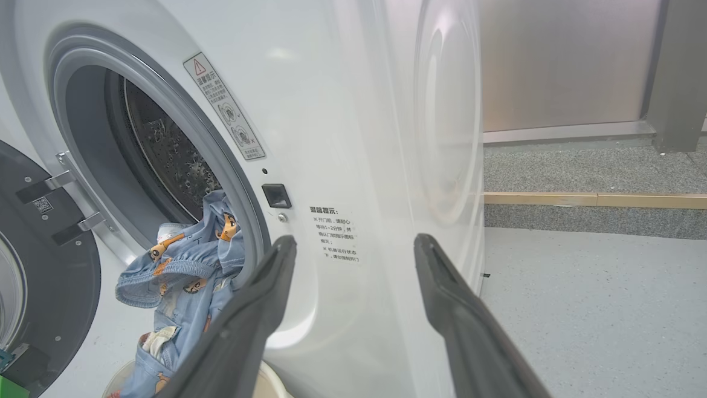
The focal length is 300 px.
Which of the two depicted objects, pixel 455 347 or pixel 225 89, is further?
pixel 225 89

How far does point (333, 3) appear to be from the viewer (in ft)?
0.457

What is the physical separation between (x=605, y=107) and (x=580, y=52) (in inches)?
7.53

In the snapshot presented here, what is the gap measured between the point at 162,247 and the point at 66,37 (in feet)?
0.801

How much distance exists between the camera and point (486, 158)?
96.4 cm

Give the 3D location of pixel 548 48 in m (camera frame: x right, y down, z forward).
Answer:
(0.581, -0.447, 0.862)

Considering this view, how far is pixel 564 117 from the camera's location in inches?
37.14

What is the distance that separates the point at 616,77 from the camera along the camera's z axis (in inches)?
33.13

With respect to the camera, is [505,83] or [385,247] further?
[505,83]

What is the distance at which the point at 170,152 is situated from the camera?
0.472m

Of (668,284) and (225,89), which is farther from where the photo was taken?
(668,284)

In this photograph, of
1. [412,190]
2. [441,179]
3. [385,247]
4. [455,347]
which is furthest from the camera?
[441,179]

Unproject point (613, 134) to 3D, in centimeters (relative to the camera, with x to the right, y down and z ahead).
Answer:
(77.8, -19.3, 86.2)

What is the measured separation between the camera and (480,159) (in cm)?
52.3

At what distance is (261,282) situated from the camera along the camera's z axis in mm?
83

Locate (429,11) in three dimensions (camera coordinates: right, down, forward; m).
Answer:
(0.063, -0.157, 0.245)

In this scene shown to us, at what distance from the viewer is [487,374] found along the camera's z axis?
6.2cm

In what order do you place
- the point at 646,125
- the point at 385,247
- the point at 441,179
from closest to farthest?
the point at 385,247 < the point at 441,179 < the point at 646,125

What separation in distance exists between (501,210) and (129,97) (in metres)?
0.840

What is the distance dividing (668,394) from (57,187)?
974mm

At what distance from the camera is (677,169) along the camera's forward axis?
2.292 ft

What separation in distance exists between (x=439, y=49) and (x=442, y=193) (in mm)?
139

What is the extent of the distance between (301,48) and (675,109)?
3.439 ft
